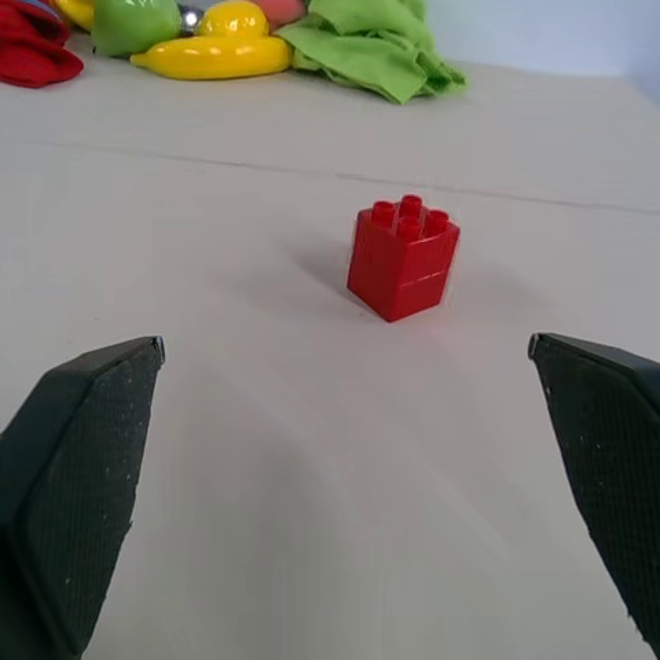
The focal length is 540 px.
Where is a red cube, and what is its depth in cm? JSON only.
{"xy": [406, 241], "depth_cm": 20.0}
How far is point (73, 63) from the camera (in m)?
0.441
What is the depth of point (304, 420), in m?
0.176
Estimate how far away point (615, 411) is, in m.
0.075
